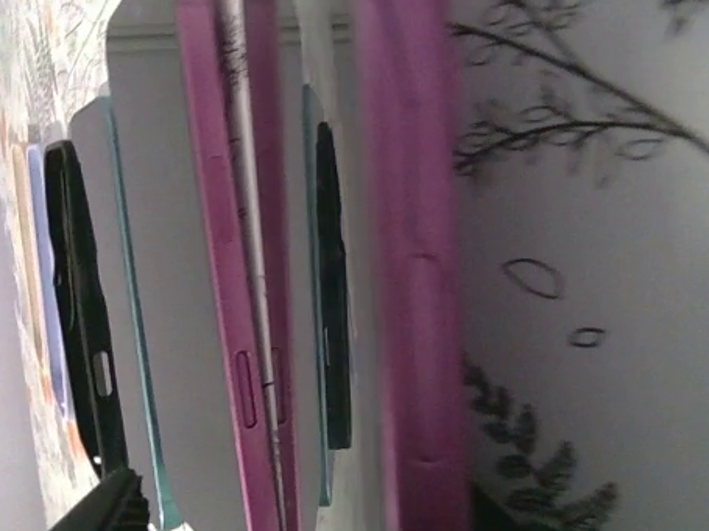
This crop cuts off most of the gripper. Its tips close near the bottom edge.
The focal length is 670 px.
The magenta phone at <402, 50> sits 67 mm from the camera.
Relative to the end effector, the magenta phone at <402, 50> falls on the right.
